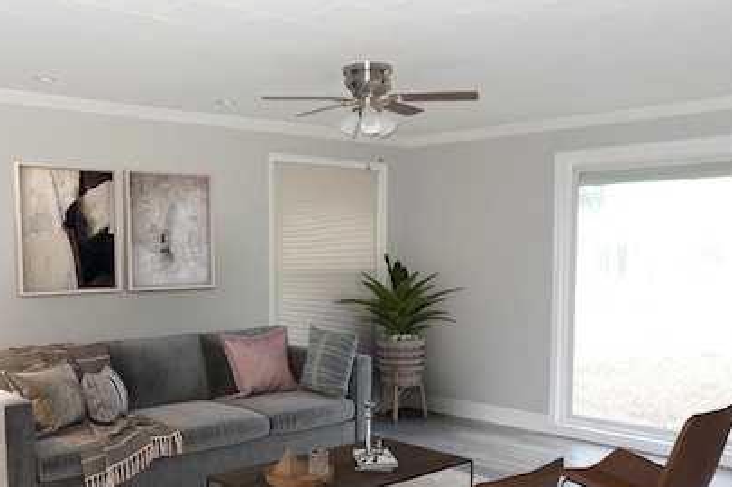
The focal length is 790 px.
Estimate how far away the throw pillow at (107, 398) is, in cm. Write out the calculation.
Edge pixels: (105, 365), (105, 424)
Actual size ~ 35.1 cm
Size in pixels = 424 - 365 = 59 px
Depth = focal length * actual size / size in pixels = 790 * 35.1 / 59 = 470.0 cm
